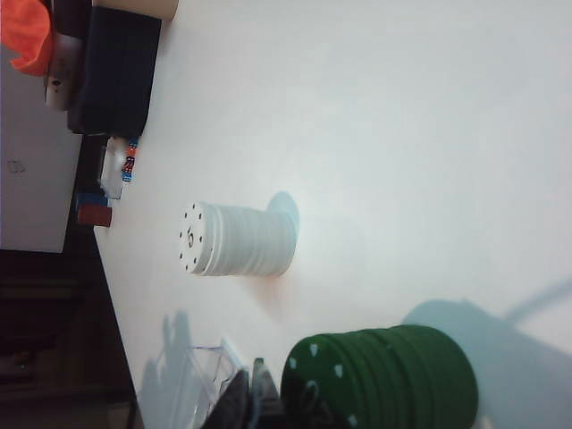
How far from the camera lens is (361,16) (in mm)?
202

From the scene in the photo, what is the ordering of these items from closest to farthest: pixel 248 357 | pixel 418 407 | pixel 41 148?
pixel 418 407 → pixel 248 357 → pixel 41 148

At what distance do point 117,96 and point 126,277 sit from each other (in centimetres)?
25.4

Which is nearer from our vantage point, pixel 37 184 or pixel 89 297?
pixel 37 184

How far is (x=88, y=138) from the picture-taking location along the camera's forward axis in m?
2.14

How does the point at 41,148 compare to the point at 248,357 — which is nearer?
the point at 248,357

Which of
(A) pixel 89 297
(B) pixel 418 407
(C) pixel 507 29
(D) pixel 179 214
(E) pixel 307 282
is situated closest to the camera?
(B) pixel 418 407

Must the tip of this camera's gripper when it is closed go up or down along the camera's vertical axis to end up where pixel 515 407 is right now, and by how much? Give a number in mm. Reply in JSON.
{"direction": "down", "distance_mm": 20}

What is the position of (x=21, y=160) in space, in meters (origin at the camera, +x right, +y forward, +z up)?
(-1.331, 2.018, 0.261)

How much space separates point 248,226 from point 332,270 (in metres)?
0.05

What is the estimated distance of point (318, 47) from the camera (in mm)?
231

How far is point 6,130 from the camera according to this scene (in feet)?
6.39

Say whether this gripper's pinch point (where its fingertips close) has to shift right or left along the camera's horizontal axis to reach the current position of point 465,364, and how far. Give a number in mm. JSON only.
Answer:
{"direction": "right", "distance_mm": 65}

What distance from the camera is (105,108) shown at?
0.56 meters

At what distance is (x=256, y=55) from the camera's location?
301 mm

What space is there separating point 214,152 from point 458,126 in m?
0.24

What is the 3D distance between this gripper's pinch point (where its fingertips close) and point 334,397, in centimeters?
2.8

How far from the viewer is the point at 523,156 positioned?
12.7cm

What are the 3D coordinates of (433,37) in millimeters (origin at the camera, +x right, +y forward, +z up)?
(56, 162, 70)

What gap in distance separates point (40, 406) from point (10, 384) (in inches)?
31.46

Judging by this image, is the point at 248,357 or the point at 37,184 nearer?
the point at 248,357

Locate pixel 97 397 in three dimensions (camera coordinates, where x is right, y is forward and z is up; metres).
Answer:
(-1.338, 2.827, -1.274)

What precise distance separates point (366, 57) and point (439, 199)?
0.08 metres

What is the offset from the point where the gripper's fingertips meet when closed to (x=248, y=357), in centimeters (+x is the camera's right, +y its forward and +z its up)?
(-1.9, 16.5, -5.5)

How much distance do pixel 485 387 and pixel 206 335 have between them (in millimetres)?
235

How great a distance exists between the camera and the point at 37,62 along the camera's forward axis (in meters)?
0.54

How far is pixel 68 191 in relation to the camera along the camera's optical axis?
7.088 feet
